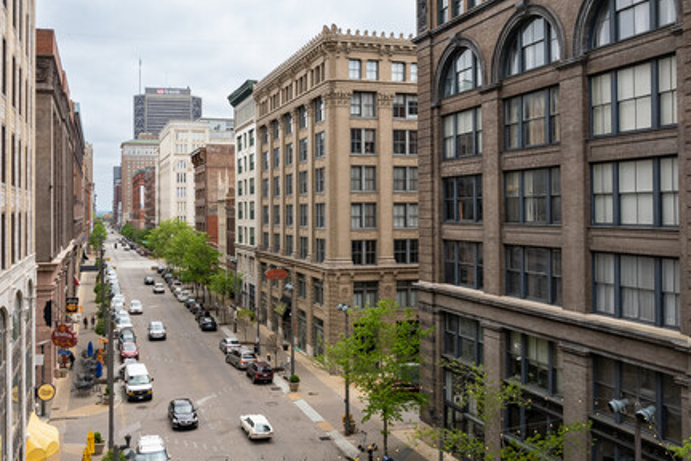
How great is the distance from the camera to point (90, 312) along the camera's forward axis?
77.3 m

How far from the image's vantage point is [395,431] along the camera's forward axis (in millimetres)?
36852

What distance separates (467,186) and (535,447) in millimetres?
13585

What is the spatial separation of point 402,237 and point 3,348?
3452 cm

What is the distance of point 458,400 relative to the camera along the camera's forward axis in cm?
3180

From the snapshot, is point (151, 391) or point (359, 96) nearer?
point (151, 391)

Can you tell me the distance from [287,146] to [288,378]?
81.7ft

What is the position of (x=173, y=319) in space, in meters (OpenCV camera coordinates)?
(-20.12, 10.37, 74.52)

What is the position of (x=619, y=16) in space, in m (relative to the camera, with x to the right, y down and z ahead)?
(9.62, -7.51, 23.01)

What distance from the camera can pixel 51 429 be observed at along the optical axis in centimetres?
2907

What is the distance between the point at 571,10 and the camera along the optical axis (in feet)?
81.2

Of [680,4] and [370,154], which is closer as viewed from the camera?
[680,4]

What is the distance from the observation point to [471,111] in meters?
32.1

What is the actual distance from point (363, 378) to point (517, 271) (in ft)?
31.3

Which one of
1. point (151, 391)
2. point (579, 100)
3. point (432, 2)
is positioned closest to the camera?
point (579, 100)

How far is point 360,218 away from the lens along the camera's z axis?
2047 inches

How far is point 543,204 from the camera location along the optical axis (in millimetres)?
27229

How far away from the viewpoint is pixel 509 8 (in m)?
28.6

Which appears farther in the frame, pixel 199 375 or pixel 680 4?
pixel 199 375

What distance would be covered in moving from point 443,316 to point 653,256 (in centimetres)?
1418

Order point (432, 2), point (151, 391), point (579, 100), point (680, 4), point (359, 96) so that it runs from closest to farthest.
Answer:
point (680, 4) → point (579, 100) → point (432, 2) → point (151, 391) → point (359, 96)

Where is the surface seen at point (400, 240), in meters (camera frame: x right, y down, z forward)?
(4.49, 0.85, 53.06)

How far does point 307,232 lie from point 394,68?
15939mm
